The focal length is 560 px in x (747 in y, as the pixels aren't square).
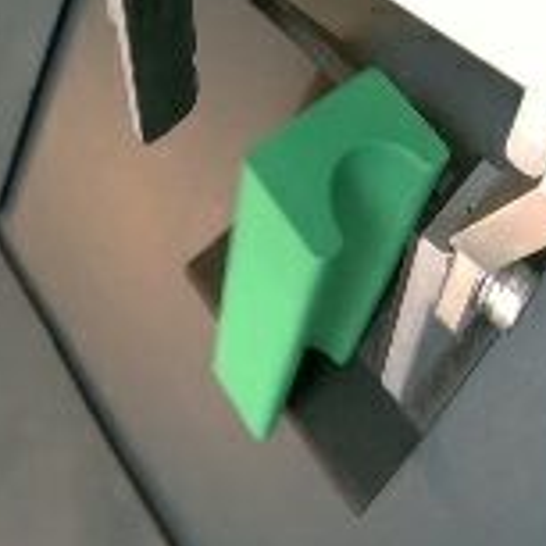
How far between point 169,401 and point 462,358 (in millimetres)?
172

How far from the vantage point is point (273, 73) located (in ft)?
0.94

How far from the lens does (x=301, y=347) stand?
18.6 cm

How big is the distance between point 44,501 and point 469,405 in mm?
249

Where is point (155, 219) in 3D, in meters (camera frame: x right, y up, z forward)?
(-0.070, 0.023, 0.330)

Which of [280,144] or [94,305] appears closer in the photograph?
[280,144]

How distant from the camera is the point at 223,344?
0.739 feet

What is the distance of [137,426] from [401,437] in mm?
174

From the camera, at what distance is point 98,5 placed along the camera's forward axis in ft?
1.14

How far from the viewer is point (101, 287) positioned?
355 mm

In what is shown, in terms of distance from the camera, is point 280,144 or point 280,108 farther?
point 280,108

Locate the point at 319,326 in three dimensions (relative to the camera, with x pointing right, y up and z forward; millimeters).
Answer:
(20, -18, 242)

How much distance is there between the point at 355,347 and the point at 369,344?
0.01m

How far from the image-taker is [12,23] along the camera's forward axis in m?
0.35

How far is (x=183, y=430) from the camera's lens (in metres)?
0.32

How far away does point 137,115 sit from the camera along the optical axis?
160 mm

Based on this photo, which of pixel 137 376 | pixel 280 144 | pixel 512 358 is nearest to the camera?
pixel 280 144

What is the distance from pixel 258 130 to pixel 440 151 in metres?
0.13

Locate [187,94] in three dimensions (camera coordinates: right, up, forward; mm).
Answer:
(-26, 40, 168)

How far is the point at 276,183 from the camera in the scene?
0.530 ft

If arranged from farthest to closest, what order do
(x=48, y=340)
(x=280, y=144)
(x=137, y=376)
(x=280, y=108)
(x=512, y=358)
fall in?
(x=48, y=340), (x=137, y=376), (x=280, y=108), (x=512, y=358), (x=280, y=144)

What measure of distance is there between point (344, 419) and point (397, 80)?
116 millimetres
